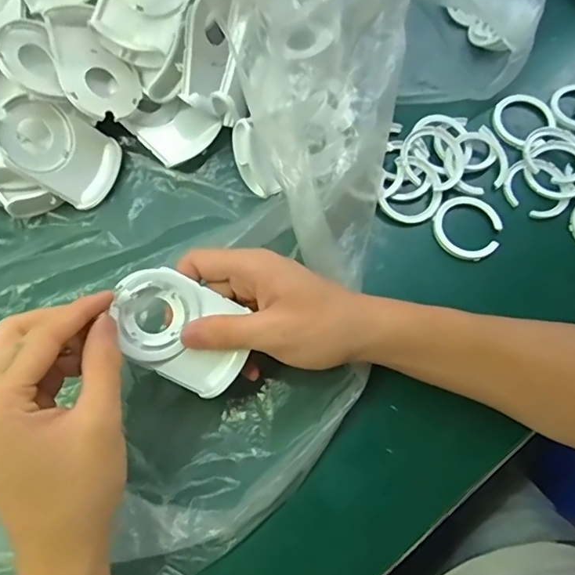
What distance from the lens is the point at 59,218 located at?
1.243 feet

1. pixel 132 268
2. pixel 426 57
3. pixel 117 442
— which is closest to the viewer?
pixel 117 442

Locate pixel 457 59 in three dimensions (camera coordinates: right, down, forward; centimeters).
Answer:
(14.9, -20.0, 45.2)

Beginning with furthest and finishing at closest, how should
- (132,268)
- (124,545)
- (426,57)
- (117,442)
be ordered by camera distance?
(426,57) > (132,268) > (124,545) > (117,442)

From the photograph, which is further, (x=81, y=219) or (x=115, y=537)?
(x=81, y=219)

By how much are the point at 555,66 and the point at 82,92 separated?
0.396 meters

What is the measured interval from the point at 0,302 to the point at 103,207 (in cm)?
9.7

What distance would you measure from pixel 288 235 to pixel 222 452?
0.152 m

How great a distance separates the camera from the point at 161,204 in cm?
38.8

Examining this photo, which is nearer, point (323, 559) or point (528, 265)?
point (323, 559)

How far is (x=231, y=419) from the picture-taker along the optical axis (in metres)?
0.337

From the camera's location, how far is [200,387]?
30.4 cm

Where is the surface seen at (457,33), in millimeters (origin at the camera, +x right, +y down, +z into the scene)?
(152, -228, 461)

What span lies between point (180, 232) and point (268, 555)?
22.3cm

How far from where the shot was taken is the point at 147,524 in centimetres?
30.1

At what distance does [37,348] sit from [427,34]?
0.407m

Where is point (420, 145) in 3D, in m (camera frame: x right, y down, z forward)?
(0.106, -0.114, 0.412)

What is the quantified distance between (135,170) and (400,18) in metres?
0.230

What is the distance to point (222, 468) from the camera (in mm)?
324

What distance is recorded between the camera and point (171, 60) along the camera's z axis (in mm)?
359

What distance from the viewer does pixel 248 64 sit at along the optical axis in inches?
13.93

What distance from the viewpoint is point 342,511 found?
32.2 cm

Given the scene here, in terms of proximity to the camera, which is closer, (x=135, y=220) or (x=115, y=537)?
(x=115, y=537)
